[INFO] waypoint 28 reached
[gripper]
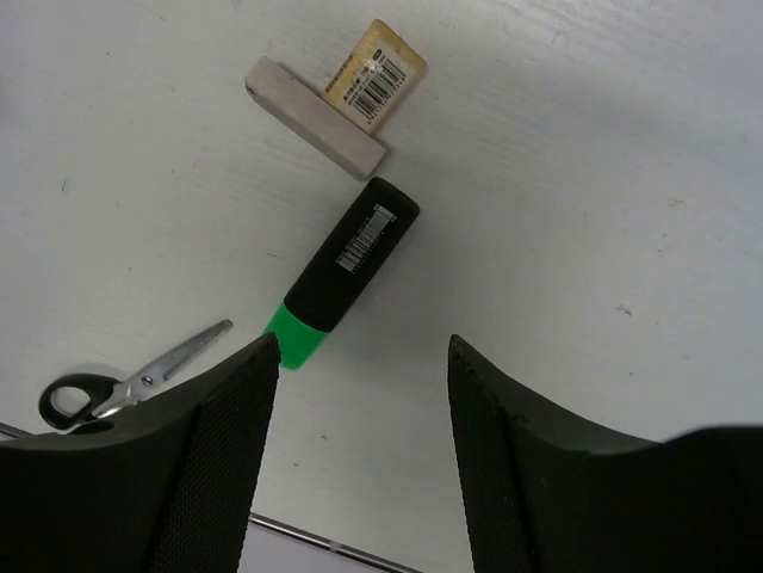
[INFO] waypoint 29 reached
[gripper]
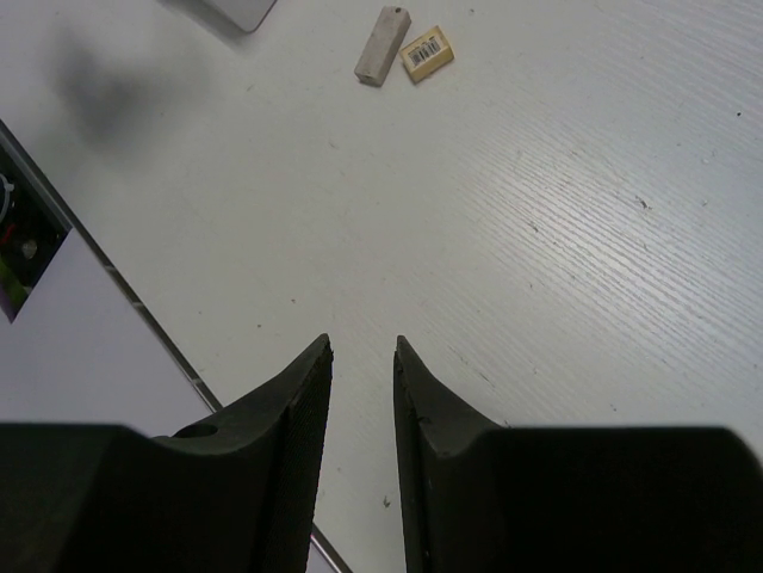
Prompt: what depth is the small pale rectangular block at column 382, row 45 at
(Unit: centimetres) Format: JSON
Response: {"estimate_cm": 33.6}

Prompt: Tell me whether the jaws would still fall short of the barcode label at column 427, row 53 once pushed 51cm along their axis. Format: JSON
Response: {"estimate": false}

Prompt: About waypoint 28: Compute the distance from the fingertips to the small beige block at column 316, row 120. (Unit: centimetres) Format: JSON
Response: {"estimate_cm": 8.2}

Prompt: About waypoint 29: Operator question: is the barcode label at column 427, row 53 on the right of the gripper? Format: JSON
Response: {"estimate": true}

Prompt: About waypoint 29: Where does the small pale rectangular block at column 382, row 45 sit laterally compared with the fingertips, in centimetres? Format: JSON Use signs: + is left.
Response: {"left_cm": -0.5}

